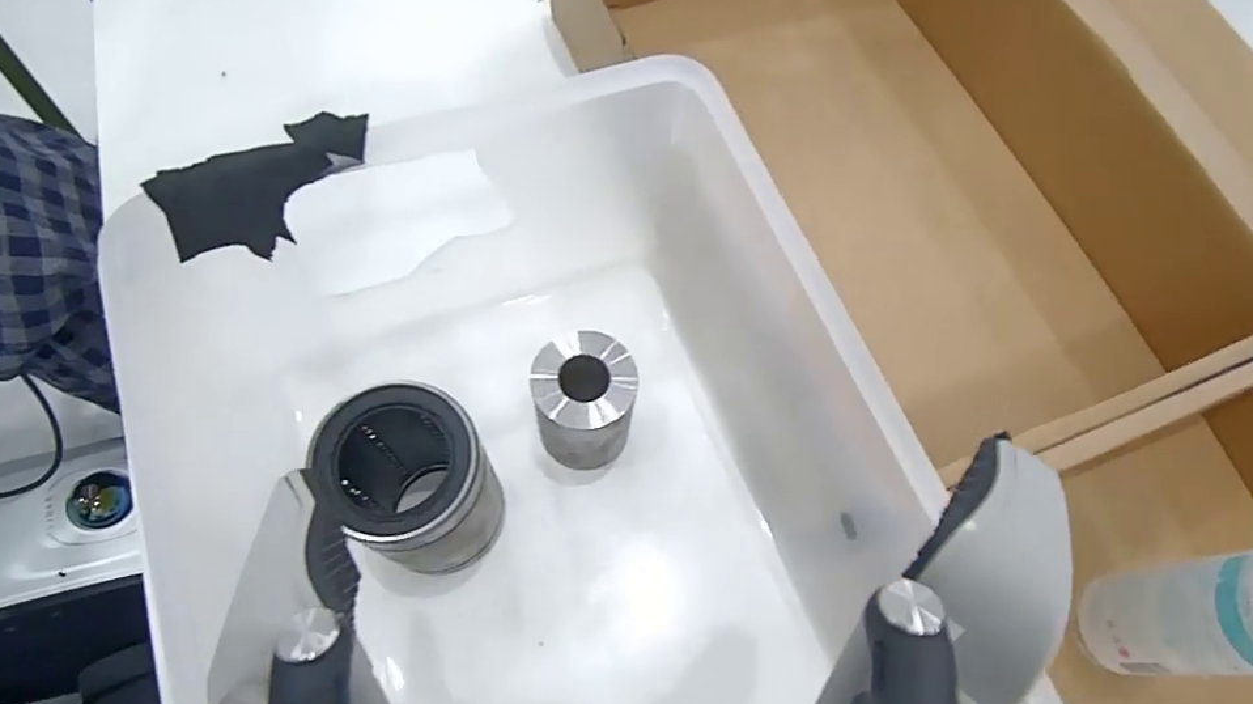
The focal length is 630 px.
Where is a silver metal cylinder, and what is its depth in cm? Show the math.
Position in the image: (583, 380)
Edges: (532, 400), (635, 400)
Size in the image = 635 - 532 = 103 px
Real size ≈ 3.5 cm
Distance = focal length · real size / size in the image = 630 · 3.5 / 103 = 21.4 cm
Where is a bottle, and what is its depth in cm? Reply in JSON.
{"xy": [1183, 614], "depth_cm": 19.2}
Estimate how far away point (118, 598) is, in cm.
46.8
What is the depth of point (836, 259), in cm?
29.6
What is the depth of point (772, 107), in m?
0.325
